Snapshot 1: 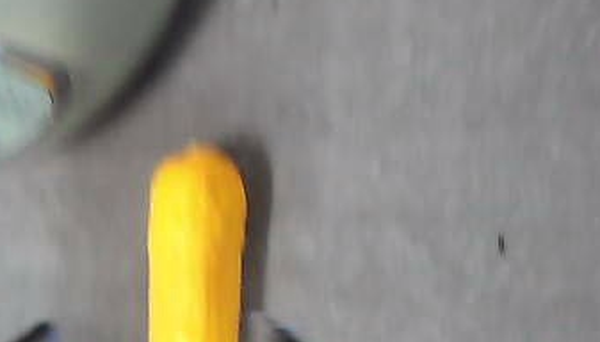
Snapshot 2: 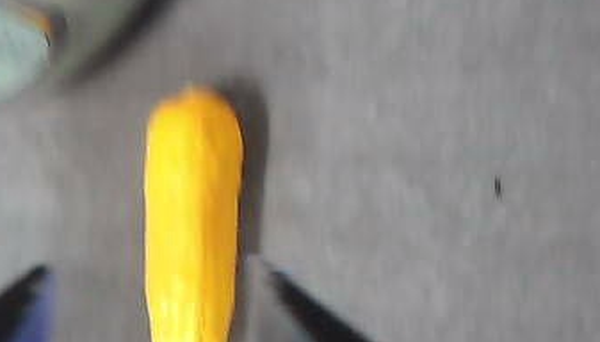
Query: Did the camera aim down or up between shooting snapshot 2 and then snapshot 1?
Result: up
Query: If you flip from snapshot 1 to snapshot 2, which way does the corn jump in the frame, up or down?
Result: up
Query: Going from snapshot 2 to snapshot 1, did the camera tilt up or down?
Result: up
